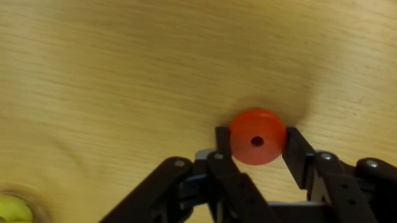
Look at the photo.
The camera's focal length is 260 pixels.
Looking through the camera, the spot at (188, 127) is about eighteen centimetres away.
The spot at (118, 162) and the spot at (308, 28) differ in depth, and the closer of them is the spot at (308, 28).
The camera sees the spot at (291, 25) at a depth of fourteen centimetres.
From the look of it, the spot at (169, 150) is eighteen centimetres from the camera.
Between the spot at (118, 162) and the spot at (169, 150), the distance is four centimetres.
The spot at (384, 28) sits fourteen centimetres from the camera.
